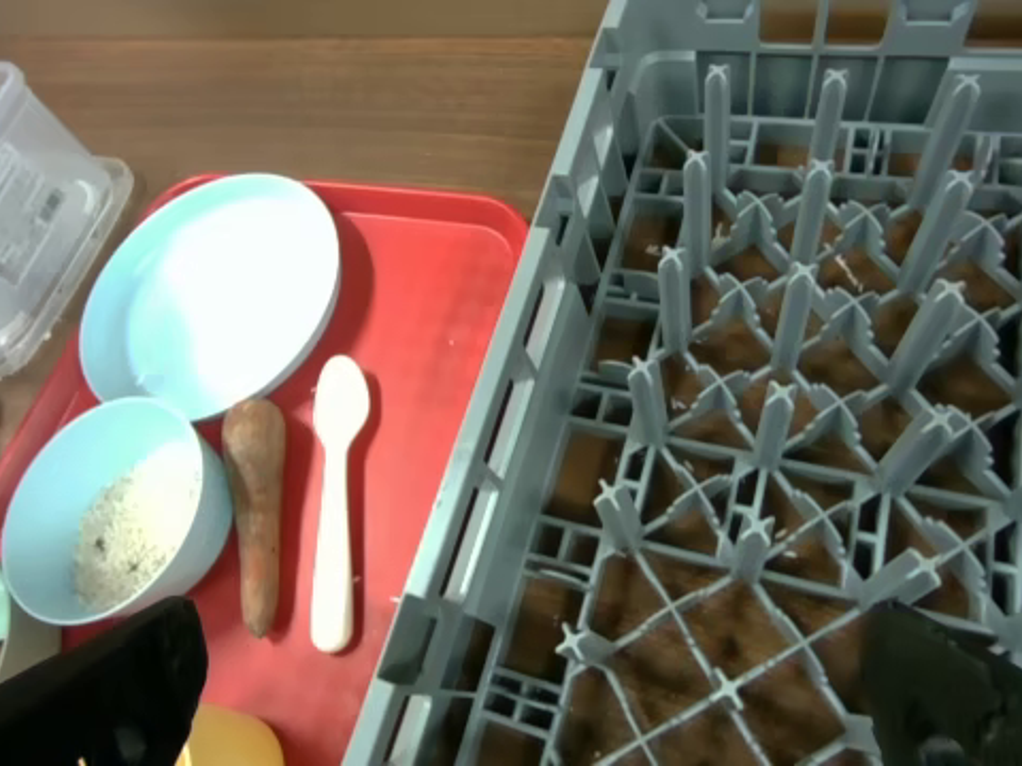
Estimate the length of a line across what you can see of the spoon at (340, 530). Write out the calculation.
True span: about 15.9 cm
Edges: (339, 650), (342, 356)
Span in the image = sqrt((342 - 339)^2 + (650 - 356)^2) = 294 px
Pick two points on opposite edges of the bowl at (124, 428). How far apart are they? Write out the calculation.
True span: about 11.9 cm
Edges: (2, 534), (226, 483)
Span in the image = sqrt((226 - 2)^2 + (534 - 483)^2) = 230 px
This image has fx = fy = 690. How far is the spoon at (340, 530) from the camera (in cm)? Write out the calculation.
Depth = focal length * true span / span in the image = 690 * 15.9 / 294 = 37.3 cm
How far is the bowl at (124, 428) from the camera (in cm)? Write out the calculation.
Depth = focal length * true span / span in the image = 690 * 11.9 / 230 = 35.7 cm
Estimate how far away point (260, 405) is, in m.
0.383
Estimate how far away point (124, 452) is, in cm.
39.1
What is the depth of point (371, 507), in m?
0.366
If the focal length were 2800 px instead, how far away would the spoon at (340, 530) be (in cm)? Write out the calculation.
Depth = focal length * true span / span in the image = 2800 * 15.9 / 294 = 151.4 cm
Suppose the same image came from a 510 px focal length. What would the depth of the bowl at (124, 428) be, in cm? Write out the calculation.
Depth = focal length * true span / span in the image = 510 * 11.9 / 230 = 26.4 cm
